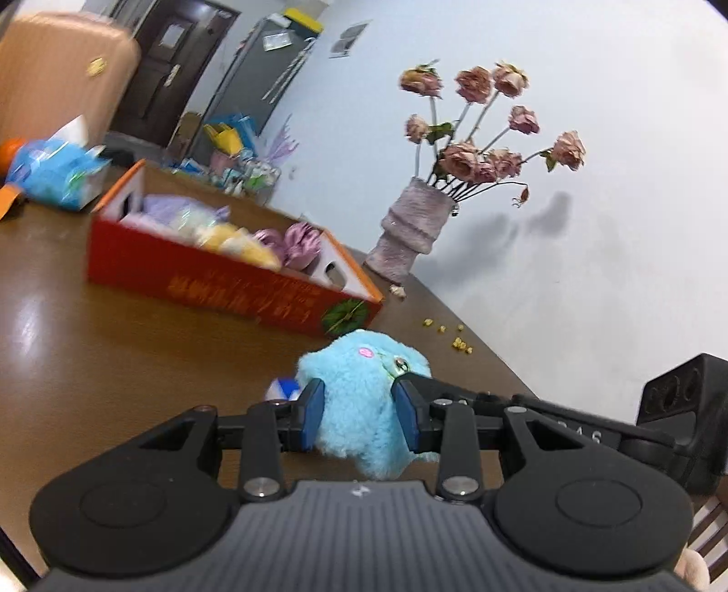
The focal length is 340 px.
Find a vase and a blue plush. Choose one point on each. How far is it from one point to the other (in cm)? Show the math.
Vase: pixel (415, 218), depth ≈ 72.1 cm
Blue plush: pixel (357, 369), depth ≈ 15.9 cm
Gap across the image ≈ 24.6 cm
Depth gap = 72.1 - 15.9 = 56.2 cm
Straight-line distance = √(gap across the image² + depth gap²) = √(24.6² + 56.2²) = 61.3 cm
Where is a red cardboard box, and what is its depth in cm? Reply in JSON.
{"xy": [132, 260], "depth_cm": 24.5}
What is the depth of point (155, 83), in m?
3.015
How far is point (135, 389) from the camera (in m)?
0.190
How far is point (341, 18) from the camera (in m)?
2.093
